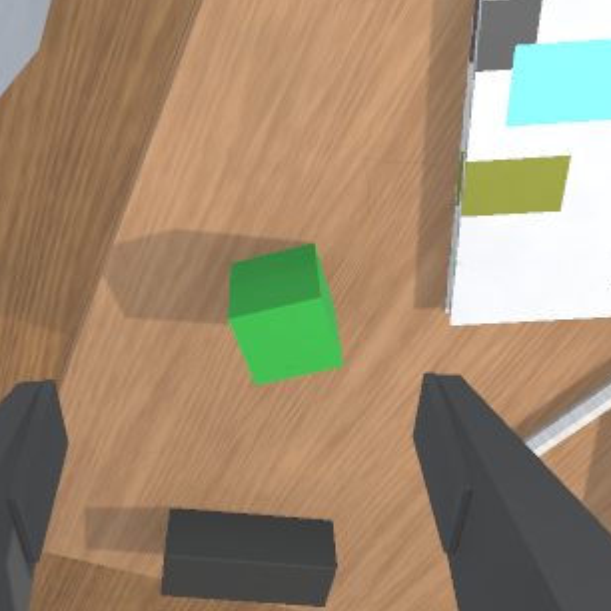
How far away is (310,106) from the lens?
0.800 ft

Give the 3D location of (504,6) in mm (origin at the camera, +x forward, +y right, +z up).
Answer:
(217, 63, 95)

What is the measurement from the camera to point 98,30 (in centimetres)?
88.8

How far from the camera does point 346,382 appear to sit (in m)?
0.33

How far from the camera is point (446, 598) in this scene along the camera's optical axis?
451mm

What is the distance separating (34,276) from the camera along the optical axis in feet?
3.73

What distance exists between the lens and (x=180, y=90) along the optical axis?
0.776ft

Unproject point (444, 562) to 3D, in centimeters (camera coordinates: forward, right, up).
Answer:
(42.7, 7.8, -14.6)

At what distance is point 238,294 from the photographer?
0.27 meters

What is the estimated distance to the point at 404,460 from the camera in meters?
0.37
